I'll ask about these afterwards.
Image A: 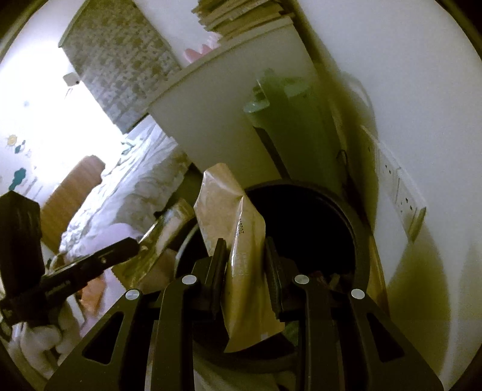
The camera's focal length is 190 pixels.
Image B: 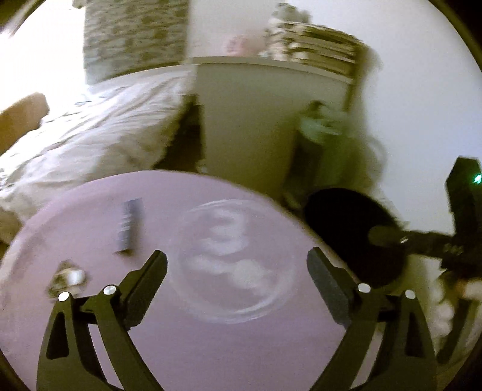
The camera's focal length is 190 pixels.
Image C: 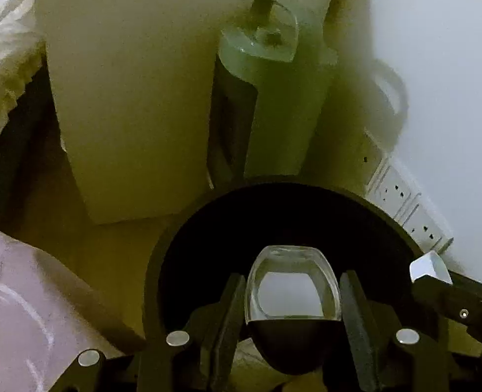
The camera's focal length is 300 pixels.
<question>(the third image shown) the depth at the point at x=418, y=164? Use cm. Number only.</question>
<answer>41.0</answer>
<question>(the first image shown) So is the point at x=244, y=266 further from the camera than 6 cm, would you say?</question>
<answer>Yes</answer>
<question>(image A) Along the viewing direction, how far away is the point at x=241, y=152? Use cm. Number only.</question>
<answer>68.0</answer>
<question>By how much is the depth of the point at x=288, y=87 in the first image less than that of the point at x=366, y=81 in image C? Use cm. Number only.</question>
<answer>18.5</answer>
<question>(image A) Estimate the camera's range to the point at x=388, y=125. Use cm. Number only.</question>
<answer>21.6</answer>
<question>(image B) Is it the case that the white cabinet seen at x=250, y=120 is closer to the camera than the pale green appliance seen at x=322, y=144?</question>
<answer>No</answer>
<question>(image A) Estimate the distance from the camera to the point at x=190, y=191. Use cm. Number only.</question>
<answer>108.7</answer>
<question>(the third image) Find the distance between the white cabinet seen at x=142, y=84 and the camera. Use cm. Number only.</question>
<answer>56.4</answer>
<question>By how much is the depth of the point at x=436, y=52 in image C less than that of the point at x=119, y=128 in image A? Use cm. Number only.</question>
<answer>158.7</answer>
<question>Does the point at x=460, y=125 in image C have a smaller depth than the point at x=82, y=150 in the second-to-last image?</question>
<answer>Yes</answer>
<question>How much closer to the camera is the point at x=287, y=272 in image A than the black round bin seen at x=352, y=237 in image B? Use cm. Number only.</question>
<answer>35.3</answer>
